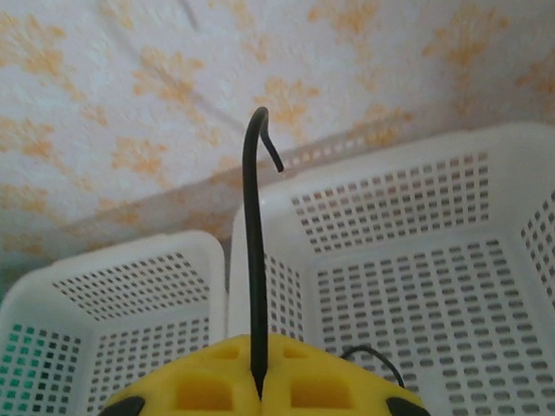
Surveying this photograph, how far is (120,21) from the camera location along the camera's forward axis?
0.834 ft

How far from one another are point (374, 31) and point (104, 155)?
0.822ft

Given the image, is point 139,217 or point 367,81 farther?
point 139,217

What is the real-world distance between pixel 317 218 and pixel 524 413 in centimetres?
21.5

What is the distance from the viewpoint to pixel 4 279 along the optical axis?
0.52 meters

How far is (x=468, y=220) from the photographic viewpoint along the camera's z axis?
1.180ft

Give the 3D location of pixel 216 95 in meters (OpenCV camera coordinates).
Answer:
(-0.049, -0.090, 0.311)

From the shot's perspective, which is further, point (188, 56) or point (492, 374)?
point (492, 374)

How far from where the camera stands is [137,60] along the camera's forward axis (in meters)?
0.28

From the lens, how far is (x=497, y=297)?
1.092 ft

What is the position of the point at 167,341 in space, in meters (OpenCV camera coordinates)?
(-0.120, 0.146, 0.423)

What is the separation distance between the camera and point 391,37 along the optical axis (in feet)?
0.93

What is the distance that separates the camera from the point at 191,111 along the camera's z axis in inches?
12.66

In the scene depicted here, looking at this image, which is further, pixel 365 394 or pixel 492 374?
pixel 492 374

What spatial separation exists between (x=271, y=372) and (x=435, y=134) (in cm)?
34.6

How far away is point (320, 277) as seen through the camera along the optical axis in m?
0.40

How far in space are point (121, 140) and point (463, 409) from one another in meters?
0.36

